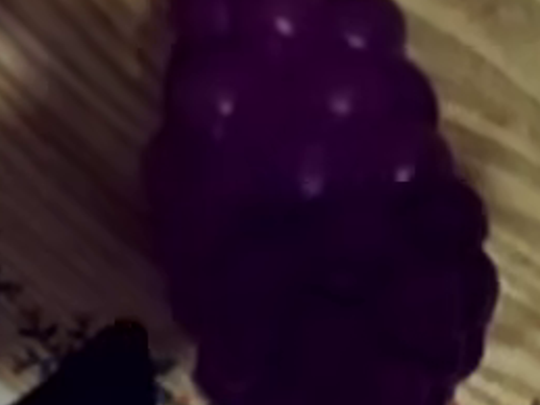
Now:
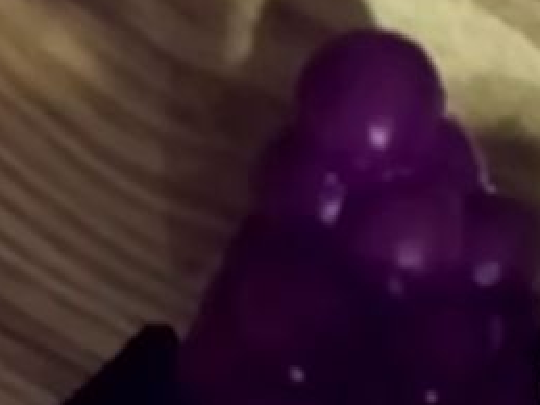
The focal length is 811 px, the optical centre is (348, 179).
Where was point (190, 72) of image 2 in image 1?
out of view
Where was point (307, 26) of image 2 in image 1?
out of view
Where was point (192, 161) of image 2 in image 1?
hidden
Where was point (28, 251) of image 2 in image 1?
[103, 83]
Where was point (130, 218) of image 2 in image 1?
hidden
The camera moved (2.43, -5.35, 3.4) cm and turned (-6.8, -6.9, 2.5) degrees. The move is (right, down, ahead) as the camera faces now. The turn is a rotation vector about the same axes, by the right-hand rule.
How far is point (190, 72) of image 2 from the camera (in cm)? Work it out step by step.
Match in image 1: out of view, so can't triangulate
Depth ≈ 13.2 cm
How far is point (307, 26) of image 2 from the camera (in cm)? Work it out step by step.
Match in image 1: out of view, so can't triangulate
Depth ≈ 13.0 cm
